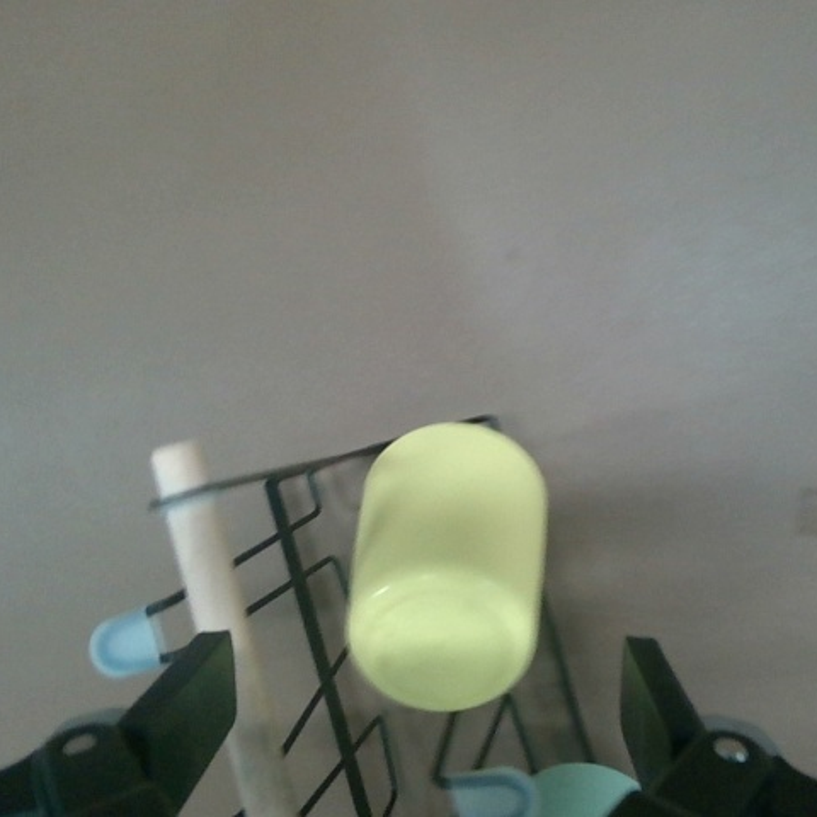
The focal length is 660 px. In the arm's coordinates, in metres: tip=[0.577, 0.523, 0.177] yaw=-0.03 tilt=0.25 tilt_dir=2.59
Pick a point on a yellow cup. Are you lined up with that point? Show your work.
Yellow cup: pixel (448, 560)
Going straight down, the gripper lands at: (460, 616)
Gap right in the image ~ -0.003 m
Gap up in the image ~ 0.015 m
Image right, in the arm's axes = (cos(yaw), sin(yaw)) = (cos(-0.03), sin(-0.03)) = (1.000, -0.030)
Image up, in the arm's axes = (-sin(yaw), cos(yaw)) = (0.030, 1.000)
Move = gap right * image right + gap up * image up = -0.003 * (1.000, -0.030) + 0.015 * (0.030, 1.000) = (-0.003, 0.015) m
New position = tip + move = (0.577, 0.523) + (-0.003, 0.015) = (0.574, 0.538) m
Distance to move = sqrt((-0.003)**2 + 0.015**2) = 0.015 m
Lined up (within 0.02 m)? 0.015 < 0.02, so yes
